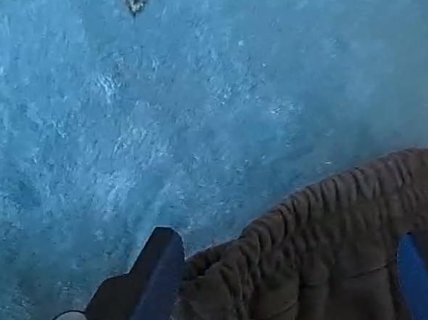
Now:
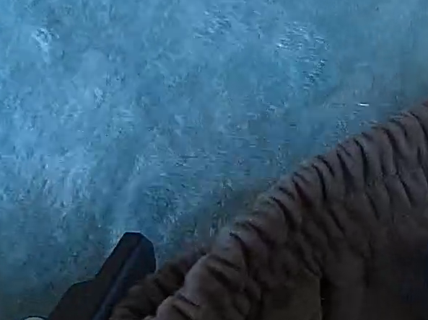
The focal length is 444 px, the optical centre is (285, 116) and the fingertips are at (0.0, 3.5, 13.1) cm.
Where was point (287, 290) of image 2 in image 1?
[276, 280]
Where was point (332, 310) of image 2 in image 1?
[305, 305]
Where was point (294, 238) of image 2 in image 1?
[285, 241]
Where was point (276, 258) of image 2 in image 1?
[273, 253]
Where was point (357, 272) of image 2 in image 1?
[325, 276]
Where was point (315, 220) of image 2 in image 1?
[300, 231]
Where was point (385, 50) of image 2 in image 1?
[347, 123]
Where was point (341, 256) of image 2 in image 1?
[314, 261]
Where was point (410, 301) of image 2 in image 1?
[361, 305]
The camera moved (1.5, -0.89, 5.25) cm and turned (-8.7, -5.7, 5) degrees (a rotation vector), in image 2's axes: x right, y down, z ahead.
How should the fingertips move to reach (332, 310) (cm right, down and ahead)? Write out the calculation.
Same point in image 1: (305, 305)
Lens distortion: noticeable, but triangulation still works here
With the camera's turn undone = (305, 305) rotated by (8.7, 5.7, -5) degrees = (360, 227)
Shift in y = 227 - 310 = -83 px
Pixels from centre = 227 - 116 = 111 px
Depth = (focal length * move down - pixels from centre * move ahead) / shift = (444 * (-0.89) - 111 * 5.25) / (-83) = (-395.16 - 582.75) / (-83) = -977.91 / (-83) = 11.8 cm
Right of the camera ≈ 1.3 cm
Down from the camera ≈ 5.6 cm
From the fingertips = (right, down, depth) - fingertips = (1.3, 5.6, 11.8) - (0.0, 3.5, 13.1) = (1.3, 2.1, -1.3) cm
If I closed now, would that point be between the fingertips? maybe
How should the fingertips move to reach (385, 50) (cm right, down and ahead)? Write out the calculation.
Same point in image 1: (347, 123)
Lens distortion: small
With the camera's turn undone = (347, 123) rotated by (8.7, 5.7, -5) degrees = (391, 47)
Shift in x = 391 - 385 = 6 px, too small to triangulate
Depth by eye ≈ 18.3 cm
Right of the camera = (x - centre x) * depth / focal length = (385 - 285) * 18.3 / 444 = 4.1 cm
Down from the camera = (y - centre y) * depth / focal length = (50 - 116) * 18.3 / 444 = -2.7 cm
From the fingertips = (right, down, depth) - fingertips = (4.1, -2.7, 18.3) - (0.0, 3.5, 13.1) = (4.1, -6.2, 5.2) cm
If I closed now, would that point be between the fingertips? no
